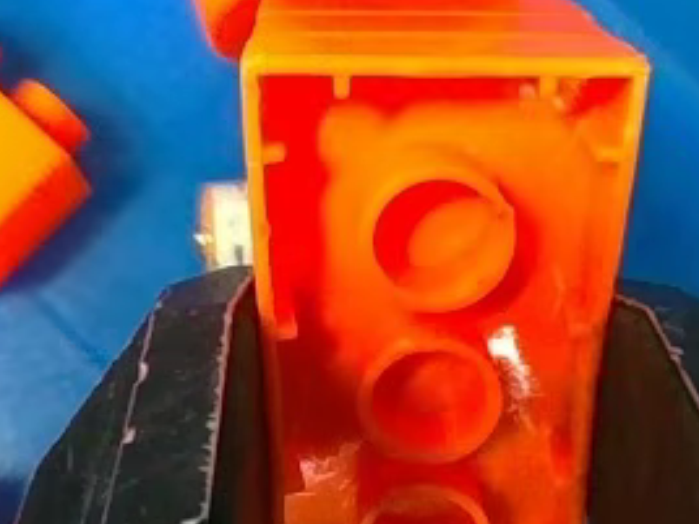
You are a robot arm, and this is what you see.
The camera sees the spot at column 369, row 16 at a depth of ten centimetres.
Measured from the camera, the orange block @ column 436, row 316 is ten centimetres away.
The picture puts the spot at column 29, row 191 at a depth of twelve centimetres.
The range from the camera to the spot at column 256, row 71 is eight centimetres.
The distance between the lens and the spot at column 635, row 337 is nine centimetres.
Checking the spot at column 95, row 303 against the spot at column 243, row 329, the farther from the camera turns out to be the spot at column 95, row 303.
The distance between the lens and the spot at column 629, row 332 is nine centimetres.
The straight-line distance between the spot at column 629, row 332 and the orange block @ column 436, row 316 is two centimetres.
